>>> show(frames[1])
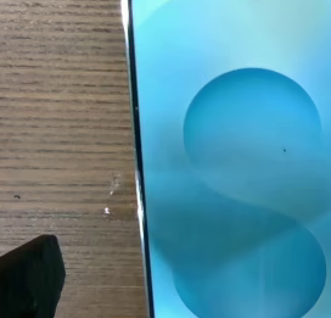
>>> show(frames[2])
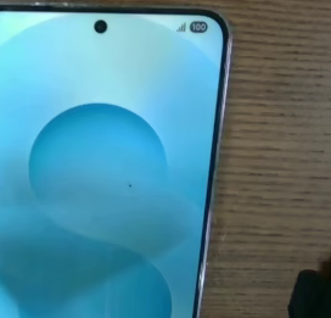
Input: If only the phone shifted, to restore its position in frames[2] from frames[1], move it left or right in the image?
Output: Left
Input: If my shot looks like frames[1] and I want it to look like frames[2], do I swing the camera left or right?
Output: Right
